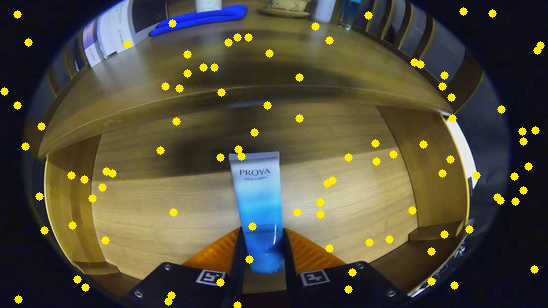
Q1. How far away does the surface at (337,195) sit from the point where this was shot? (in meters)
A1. 0.175m

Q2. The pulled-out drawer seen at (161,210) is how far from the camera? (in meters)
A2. 0.140m

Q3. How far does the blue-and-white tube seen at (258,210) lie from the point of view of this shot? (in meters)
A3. 0.117m

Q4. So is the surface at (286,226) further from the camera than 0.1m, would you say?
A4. yes

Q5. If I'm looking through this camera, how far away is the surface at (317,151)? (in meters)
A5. 0.195m

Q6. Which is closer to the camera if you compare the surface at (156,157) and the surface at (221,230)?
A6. the surface at (221,230)

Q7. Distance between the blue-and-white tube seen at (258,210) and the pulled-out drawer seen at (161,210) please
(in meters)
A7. 0.114m

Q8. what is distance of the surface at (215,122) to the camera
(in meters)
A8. 0.195m

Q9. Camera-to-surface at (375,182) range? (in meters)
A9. 0.187m

